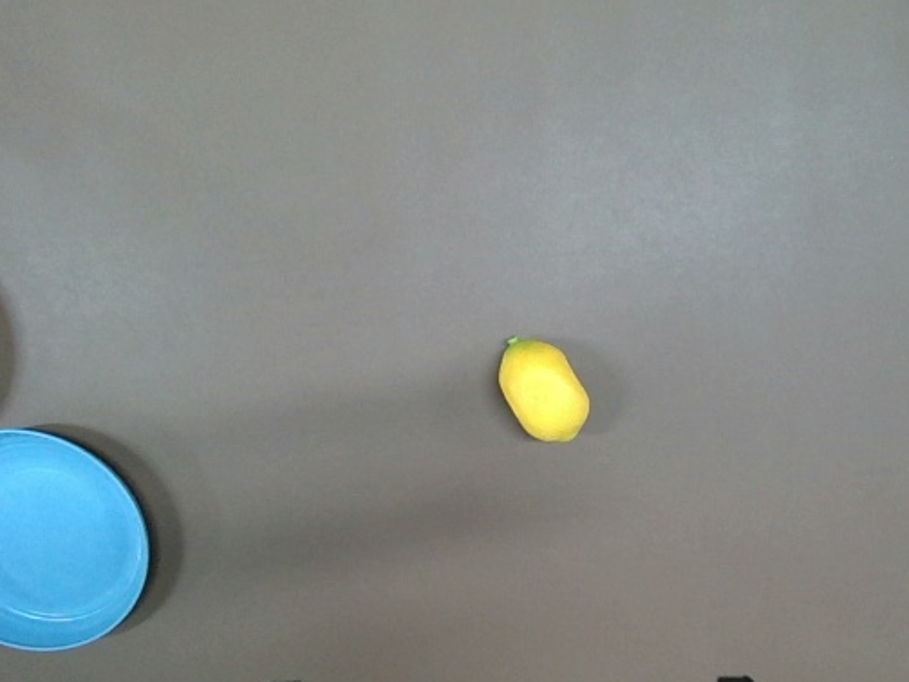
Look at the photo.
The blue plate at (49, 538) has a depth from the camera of 60.5 centimeters.
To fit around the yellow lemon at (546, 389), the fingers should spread 5.8 centimeters.
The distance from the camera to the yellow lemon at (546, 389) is 53.5 centimeters.
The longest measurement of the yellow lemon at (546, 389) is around 9.4 centimeters.
